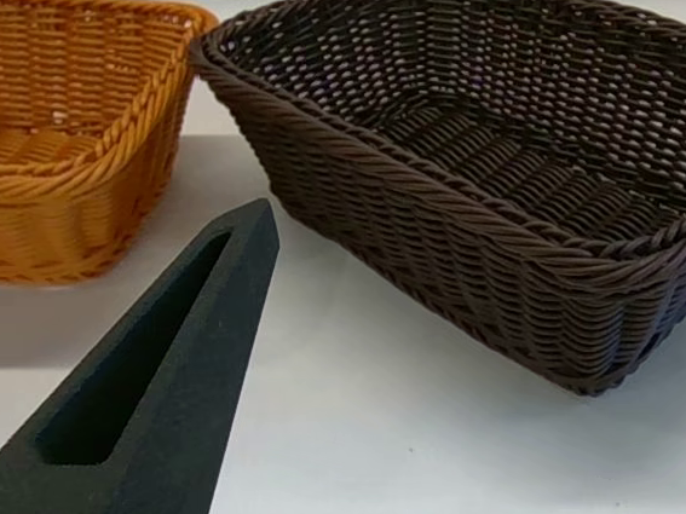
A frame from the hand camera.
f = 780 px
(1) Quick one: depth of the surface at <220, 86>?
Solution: Roughly 39.8cm
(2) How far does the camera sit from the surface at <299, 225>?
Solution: Roughly 45.9cm
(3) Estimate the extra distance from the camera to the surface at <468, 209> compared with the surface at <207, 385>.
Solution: Roughly 19.1cm
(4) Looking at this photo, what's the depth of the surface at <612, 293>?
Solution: Roughly 26.6cm
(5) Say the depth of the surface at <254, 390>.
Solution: Roughly 36.2cm
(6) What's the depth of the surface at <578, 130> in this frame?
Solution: Roughly 44.9cm
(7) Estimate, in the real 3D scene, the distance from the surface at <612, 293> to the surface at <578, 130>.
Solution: Roughly 20.8cm
